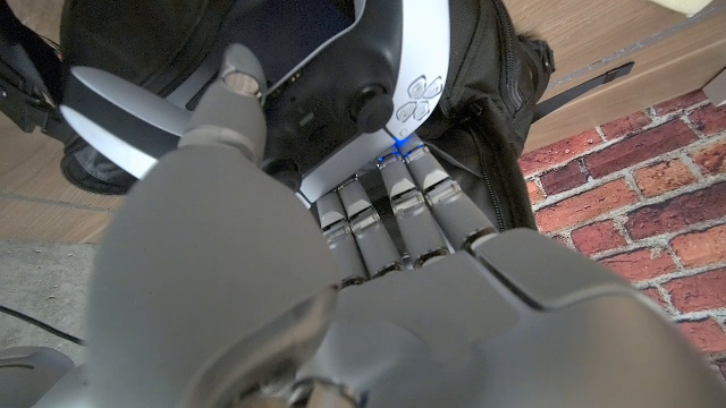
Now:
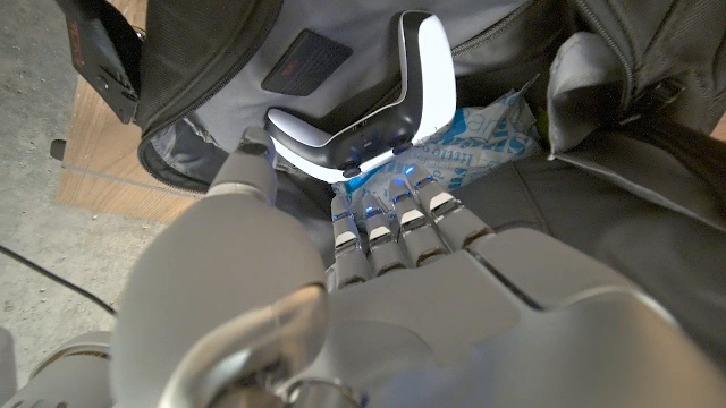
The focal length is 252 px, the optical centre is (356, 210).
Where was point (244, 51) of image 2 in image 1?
[172, 76]
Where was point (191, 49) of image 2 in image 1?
[117, 70]
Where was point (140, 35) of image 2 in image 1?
[55, 51]
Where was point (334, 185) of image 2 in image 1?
hidden
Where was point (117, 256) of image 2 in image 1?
[0, 289]
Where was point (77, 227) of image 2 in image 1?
out of view
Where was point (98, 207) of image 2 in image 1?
out of view
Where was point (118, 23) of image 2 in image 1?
[33, 41]
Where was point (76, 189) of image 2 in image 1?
out of view
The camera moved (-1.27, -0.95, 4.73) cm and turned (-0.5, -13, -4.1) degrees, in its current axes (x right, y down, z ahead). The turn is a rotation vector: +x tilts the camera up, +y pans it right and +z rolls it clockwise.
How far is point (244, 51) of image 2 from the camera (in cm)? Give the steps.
Same point in image 1: (172, 76)
Lens distortion: small, but non-square pixels can throw off triangulation
Depth ≈ 13.1 cm
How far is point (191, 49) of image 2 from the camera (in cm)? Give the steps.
Same point in image 1: (117, 70)
Lens distortion: small, but non-square pixels can throw off triangulation
Depth ≈ 14.0 cm
